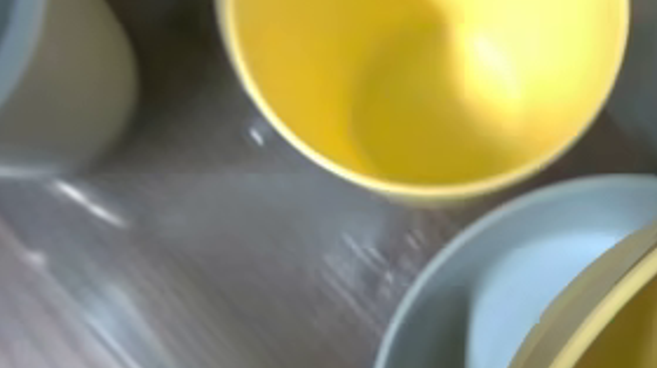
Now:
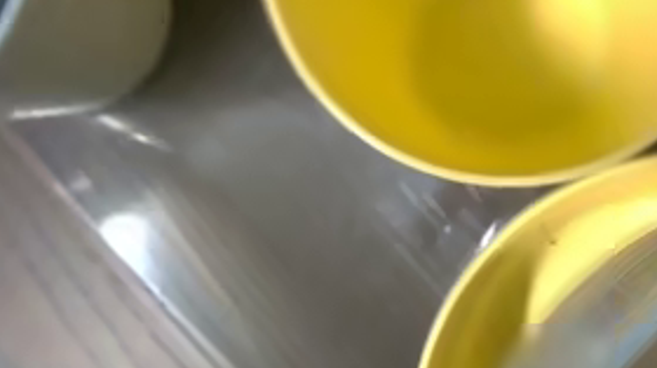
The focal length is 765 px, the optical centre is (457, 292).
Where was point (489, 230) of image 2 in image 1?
[425, 270]
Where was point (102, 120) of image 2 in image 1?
[63, 188]
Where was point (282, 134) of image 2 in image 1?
[236, 195]
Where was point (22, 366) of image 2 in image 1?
out of view
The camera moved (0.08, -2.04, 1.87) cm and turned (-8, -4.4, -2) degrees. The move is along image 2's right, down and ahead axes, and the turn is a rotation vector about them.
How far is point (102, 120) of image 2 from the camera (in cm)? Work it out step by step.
Same point in image 1: (63, 188)
Lens distortion: small
Corrected for the turn = (63, 188) rotated by (8, 4.4, 2) degrees = (130, 69)
Disparity in y = 69 - 120 = -51 px
Pixels from centre = 69 - 292 = -223 px
Depth = (focal length * move down - pixels from centre * move ahead) / disparity = (765 * (-2.04) - (-223) * 1.87) / (-51) = (-1560.6 - (-417.01)) / (-51) = -1143.59 / (-51) = 22.4 cm
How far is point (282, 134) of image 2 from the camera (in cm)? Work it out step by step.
Same point in image 1: (236, 195)
Lens distortion: small
Corrected for the turn = (236, 195) rotated by (8, 4.4, 2) degrees = (299, 80)
Disparity in y = 80 - 134 = -54 px
Pixels from centre = 80 - 292 = -212 px
Depth = (focal length * move down - pixels from centre * move ahead) / disparity = (765 * (-2.04) - (-212) * 1.87) / (-54) = (-1560.6 - (-396.44)) / (-54) = -1164.16 / (-54) = 21.6 cm
